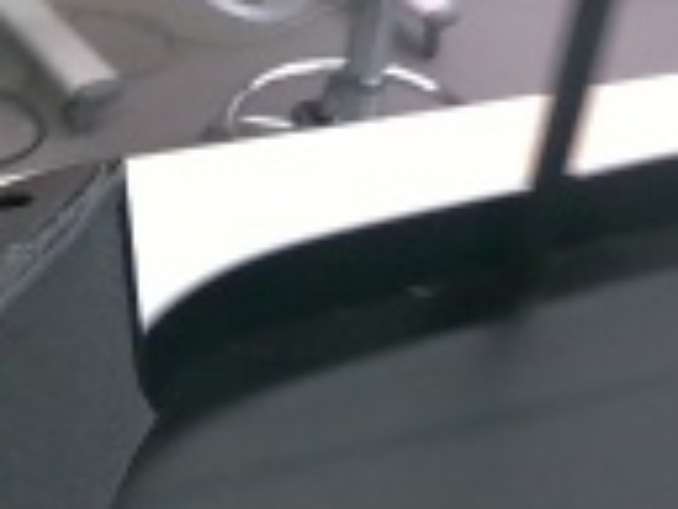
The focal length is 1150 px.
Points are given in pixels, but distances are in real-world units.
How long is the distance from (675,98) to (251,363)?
26.9 centimetres

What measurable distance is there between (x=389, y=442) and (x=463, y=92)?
1.551 meters

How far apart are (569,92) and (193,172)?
14.9 cm

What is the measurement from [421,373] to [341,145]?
0.137m

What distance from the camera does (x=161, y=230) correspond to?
0.367 metres

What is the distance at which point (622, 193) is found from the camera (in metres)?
0.350

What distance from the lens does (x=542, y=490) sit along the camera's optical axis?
28.2 cm

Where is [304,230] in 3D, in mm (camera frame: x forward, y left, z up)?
(376, 10, 8)

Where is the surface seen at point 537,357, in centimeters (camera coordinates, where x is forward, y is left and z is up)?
(31.8, -5.6, -2.9)

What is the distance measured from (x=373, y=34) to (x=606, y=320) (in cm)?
122.9

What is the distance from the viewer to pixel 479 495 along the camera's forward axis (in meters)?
0.278

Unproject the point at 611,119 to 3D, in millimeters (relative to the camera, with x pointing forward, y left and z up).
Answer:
(467, -114, 56)

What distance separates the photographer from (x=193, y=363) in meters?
0.298

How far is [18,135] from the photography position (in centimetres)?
154.9

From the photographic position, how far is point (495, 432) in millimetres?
295

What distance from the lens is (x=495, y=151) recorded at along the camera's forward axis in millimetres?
433

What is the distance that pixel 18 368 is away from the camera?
83mm

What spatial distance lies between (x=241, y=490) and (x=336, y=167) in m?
0.163
